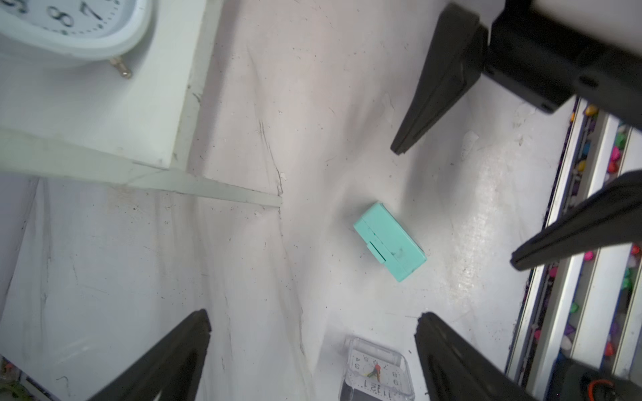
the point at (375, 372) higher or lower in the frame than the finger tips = lower
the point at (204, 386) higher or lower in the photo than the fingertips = lower
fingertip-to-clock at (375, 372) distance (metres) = 0.162
